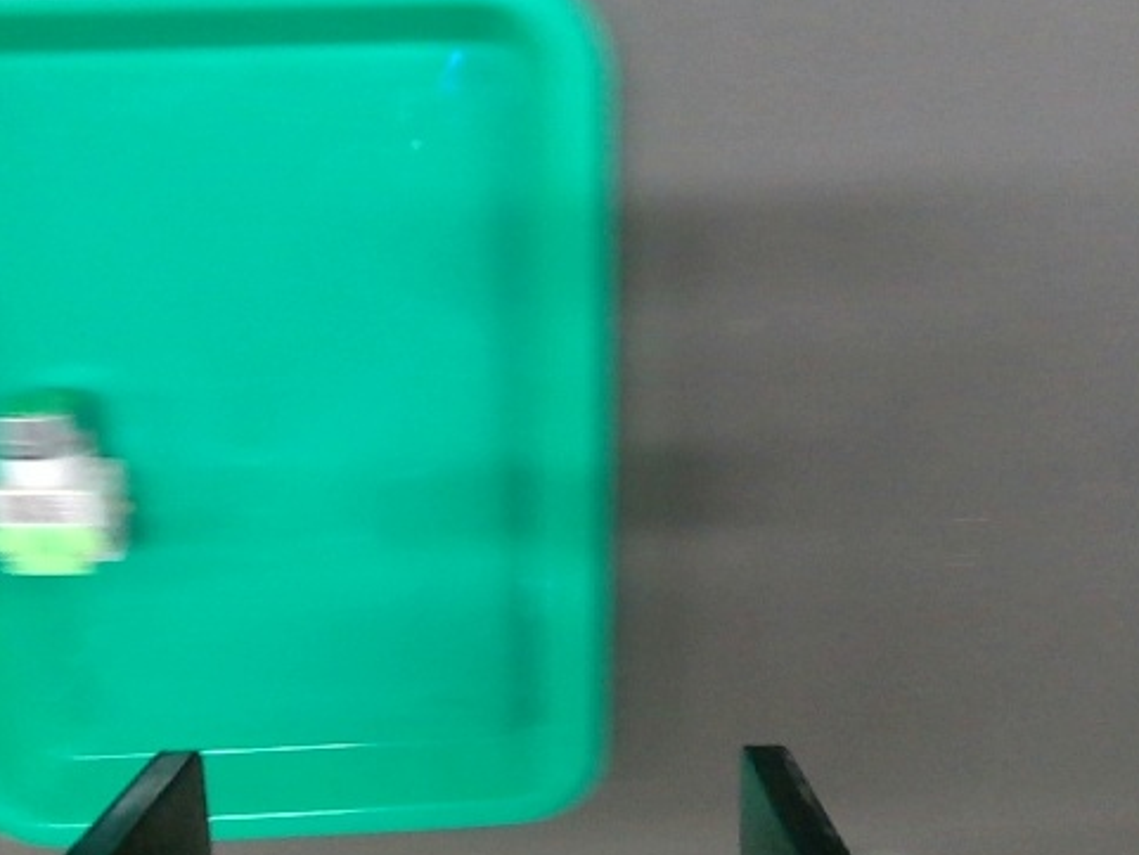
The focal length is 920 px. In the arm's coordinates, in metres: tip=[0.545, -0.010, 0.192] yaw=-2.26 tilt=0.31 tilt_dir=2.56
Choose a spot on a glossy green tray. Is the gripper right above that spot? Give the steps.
Glossy green tray: at (273, 204)
Where the gripper would land: (488, 427)
Gap right in the picture: about -0.070 m
Gap up in the picture: about 0.083 m
Picture right, in the arm's axes = (cos(yaw), sin(yaw)) = (cos(-2.26), sin(-2.26)) = (-0.636, -0.772)
Picture up, in the arm's axes = (-sin(yaw), cos(yaw)) = (0.772, -0.636)
Move = gap right * picture right + gap up * picture up = -0.070 * (-0.636, -0.772) + 0.083 * (0.772, -0.636) = (0.109, 0.001) m
New position = tip + move = (0.545, -0.010) + (0.109, 0.001) = (0.654, -0.009) m
Distance to move = sqrt(0.109^2 + 0.001^2) = 0.109 m
Lined up (within 0.02 m)? 0.109 >= 0.02, so no
